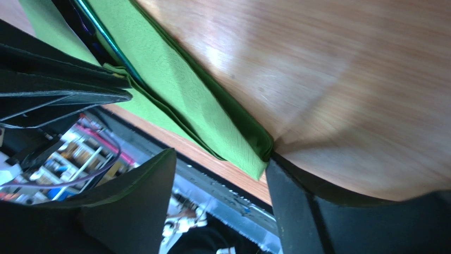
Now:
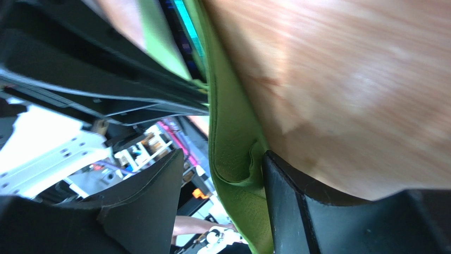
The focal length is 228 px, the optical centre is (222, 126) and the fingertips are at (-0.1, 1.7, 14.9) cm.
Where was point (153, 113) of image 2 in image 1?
[64, 109]
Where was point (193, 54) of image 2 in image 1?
[97, 34]
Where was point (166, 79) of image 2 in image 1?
[70, 67]
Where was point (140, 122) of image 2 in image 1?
[49, 123]
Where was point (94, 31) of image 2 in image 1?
out of view
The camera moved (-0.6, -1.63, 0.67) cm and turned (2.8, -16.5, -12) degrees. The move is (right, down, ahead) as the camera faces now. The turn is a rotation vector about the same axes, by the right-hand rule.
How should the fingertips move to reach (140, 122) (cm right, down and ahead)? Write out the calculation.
Same point in image 1: (49, 123)
Lens distortion: too large to triangulate
Depth ≈ 19.5 cm
Right of the camera = (x - centre x) · depth / focal length = (140 - 222) · 19.5 / 228 = -7.0 cm
Down from the camera = (y - centre y) · depth / focal length = (122 - 126) · 19.5 / 228 = -0.3 cm
Offset = (right, down, depth) - fingertips = (-7.0, -0.3, 19.5) - (-0.1, 1.7, 14.9) = (-6.9, -2.0, 4.6) cm
If I closed now, would that point be between the fingertips? no
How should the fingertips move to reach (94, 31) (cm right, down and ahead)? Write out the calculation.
Same point in image 1: out of view, so can't triangulate
Depth ≈ 13.5 cm
Right of the camera = (x - centre x) · depth / focal length = (94 - 222) · 13.5 / 228 = -7.6 cm
Down from the camera = (y - centre y) · depth / focal length = (31 - 126) · 13.5 / 228 = -5.6 cm
Offset = (right, down, depth) - fingertips = (-7.6, -5.6, 13.5) - (-0.1, 1.7, 14.9) = (-7.5, -7.3, -1.4) cm
If I closed now, would that point be between the fingertips? no
